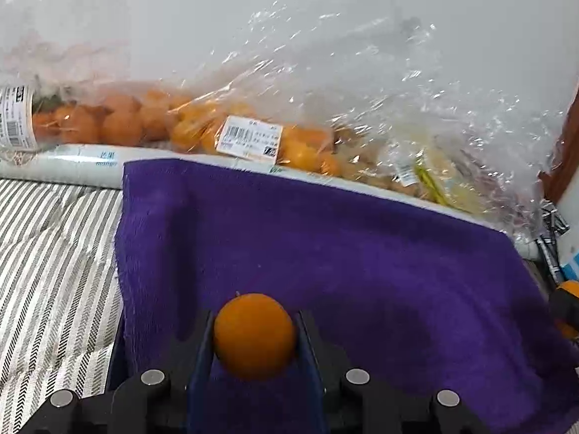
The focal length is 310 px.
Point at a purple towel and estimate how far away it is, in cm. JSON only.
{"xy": [429, 301], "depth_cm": 20.0}
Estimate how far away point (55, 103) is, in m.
0.221
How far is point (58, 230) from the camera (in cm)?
18.4
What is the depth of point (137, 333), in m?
0.115
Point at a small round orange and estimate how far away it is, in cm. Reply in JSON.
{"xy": [254, 332], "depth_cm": 9.9}
